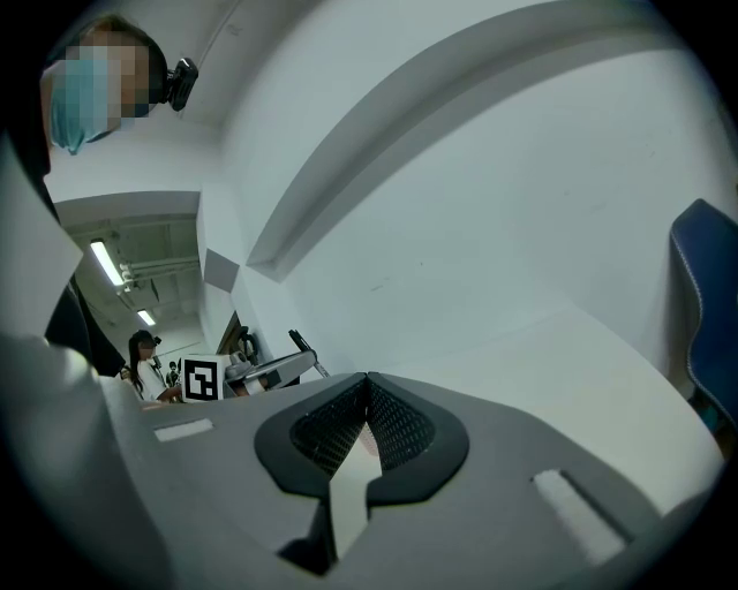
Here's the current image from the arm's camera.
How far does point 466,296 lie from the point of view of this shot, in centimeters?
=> Depth: 44.1 cm.
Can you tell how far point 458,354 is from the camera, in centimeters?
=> Looks like 47.2 cm.
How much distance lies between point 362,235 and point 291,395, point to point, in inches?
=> My estimate is 22.4 in.
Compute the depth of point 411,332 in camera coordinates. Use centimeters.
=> Depth: 55.1 cm.
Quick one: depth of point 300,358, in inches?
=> I'd say 9.0 in.
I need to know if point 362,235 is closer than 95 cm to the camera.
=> Yes
